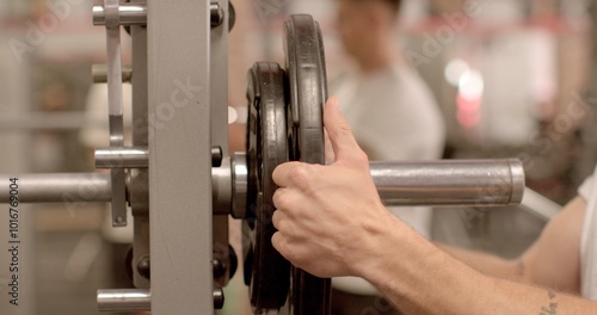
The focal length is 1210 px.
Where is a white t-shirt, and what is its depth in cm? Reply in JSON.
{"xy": [391, 134], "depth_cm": 249.4}
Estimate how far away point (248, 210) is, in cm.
137.1
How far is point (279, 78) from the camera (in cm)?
135.3
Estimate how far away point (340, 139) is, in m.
1.315
